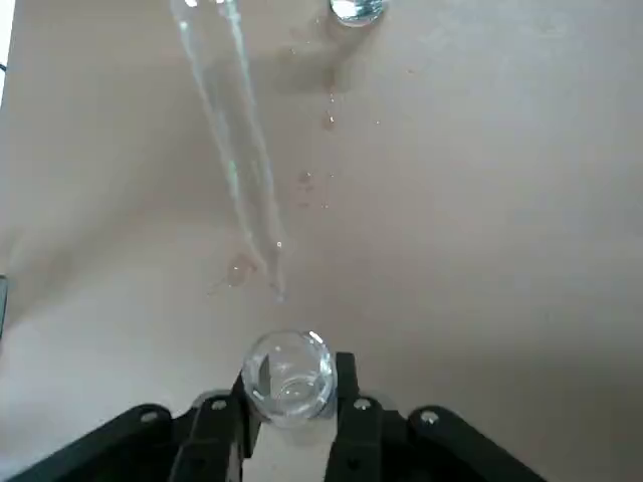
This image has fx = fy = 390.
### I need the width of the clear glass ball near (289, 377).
30 mm

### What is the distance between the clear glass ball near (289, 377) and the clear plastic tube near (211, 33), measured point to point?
383 mm

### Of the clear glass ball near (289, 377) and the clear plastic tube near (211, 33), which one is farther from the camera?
the clear plastic tube

